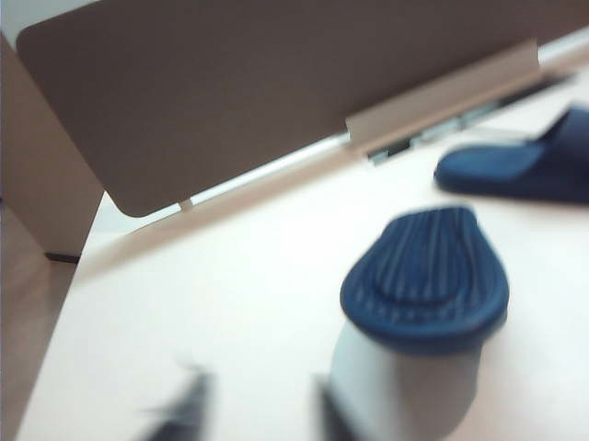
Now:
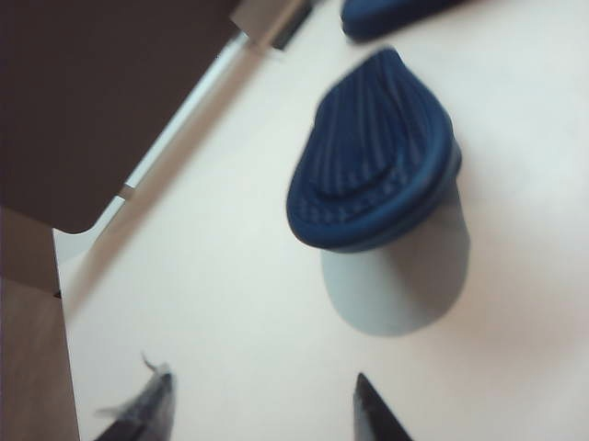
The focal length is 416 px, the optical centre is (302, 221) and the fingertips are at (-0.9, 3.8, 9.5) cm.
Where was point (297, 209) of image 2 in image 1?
[354, 291]
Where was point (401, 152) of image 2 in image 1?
[462, 292]
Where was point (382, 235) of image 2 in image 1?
[421, 347]
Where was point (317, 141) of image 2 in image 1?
[383, 248]
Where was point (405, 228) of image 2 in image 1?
[440, 352]
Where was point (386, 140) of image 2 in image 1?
[451, 276]
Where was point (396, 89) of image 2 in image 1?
[470, 242]
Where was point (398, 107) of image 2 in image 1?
[470, 257]
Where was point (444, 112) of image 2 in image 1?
[508, 279]
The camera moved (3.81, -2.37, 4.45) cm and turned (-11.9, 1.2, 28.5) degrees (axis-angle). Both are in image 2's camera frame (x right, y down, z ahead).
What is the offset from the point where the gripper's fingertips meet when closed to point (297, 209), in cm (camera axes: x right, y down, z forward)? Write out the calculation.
Same point in image 1: (354, 291)
Lens distortion: small
Corrected for the turn = (354, 291) rotated by (11.9, -1.2, -28.5) degrees = (351, 177)
Parallax in x = 351 - 297 = 54 px
Pixels from centre = 351 - 302 = 49 px
Depth = (focal length * move right - pixels from centre * move ahead) / parallax = (416 * 3.81 - 49 * 4.45) / 54 = (1584.96 - 218.05) / 54 = 1366.91 / 54 = 25.3 cm
Right of the camera = (x - centre x) * depth / focal length = (297 - 302) * 25.3 / 416 = -0.3 cm
Down from the camera = (y - centre y) * depth / focal length = (209 - 221) * 25.3 / 416 = -0.7 cm
From the fingertips = (right, down, depth) - fingertips = (-0.3, -0.7, 25.3) - (-0.9, 3.8, 9.5) = (0.6, -4.5, 15.8) cm
Between the fingers? no
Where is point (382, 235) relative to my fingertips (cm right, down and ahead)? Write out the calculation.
Same point in image 1: (421, 347)
Lens distortion: small
Corrected for the turn = (421, 347) rotated by (11.9, -1.2, -28.5) degrees = (433, 193)
Parallax in x = 433 - 382 = 51 px
Pixels from centre = 433 - 302 = 131 px
Depth = (focal length * move right - pixels from centre * move ahead) / parallax = (416 * 3.81 - 131 * 4.45) / 51 = (1584.96 - 582.95) / 51 = 1002.01 / 51 = 19.6 cm
Right of the camera = (x - centre x) * depth / focal length = (382 - 302) * 19.6 / 416 = 3.8 cm
Down from the camera = (y - centre y) * depth / focal length = (235 - 221) * 19.6 / 416 = 0.7 cm
From the fingertips = (right, down, depth) - fingertips = (3.8, 0.7, 19.6) - (-0.9, 3.8, 9.5) = (4.7, -3.1, 10.1) cm
Between the fingers? no
